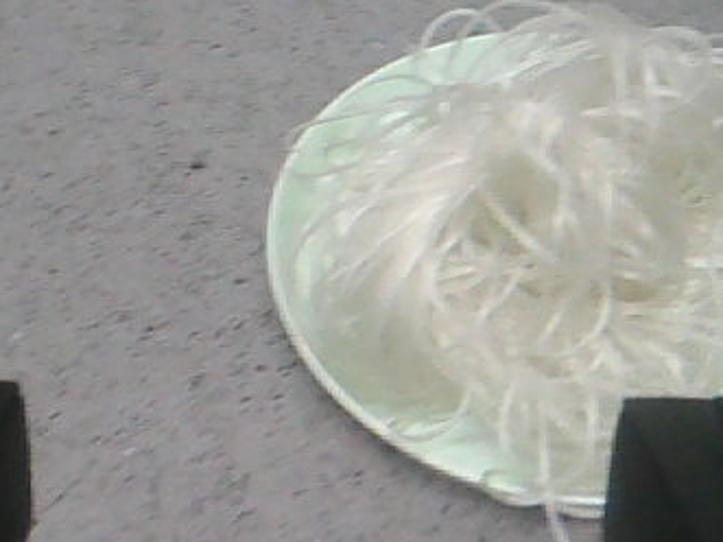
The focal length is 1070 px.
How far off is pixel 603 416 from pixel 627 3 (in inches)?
8.32

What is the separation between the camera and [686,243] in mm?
293

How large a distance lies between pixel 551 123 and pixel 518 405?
0.243ft

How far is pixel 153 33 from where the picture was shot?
42.7cm

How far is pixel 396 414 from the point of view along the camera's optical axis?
0.951 ft

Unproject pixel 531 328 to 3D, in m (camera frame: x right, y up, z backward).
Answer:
(0.044, -0.015, -0.278)

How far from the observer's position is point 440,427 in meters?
0.289

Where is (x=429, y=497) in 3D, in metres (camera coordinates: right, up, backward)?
(0.018, -0.062, -0.298)

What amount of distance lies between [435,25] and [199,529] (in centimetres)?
22.7

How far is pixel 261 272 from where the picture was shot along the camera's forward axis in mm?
348

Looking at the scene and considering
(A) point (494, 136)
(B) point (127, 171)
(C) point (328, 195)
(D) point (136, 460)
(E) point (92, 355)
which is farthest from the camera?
(B) point (127, 171)

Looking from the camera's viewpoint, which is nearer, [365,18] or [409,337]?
[409,337]

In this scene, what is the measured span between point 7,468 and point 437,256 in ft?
0.611

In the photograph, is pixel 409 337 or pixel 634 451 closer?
pixel 634 451

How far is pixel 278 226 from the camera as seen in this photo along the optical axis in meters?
0.333

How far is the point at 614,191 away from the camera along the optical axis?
281mm

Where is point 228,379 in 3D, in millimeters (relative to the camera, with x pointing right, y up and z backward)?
(-40, -32, -322)

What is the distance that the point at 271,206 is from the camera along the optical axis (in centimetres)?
33.8

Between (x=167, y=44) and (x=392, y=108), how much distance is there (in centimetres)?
10.6

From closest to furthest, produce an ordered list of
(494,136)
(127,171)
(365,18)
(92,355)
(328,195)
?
(494,136) → (92,355) → (328,195) → (127,171) → (365,18)

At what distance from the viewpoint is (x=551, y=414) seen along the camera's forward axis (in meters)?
0.283

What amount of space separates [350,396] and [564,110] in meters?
0.095

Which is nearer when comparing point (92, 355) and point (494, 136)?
point (494, 136)
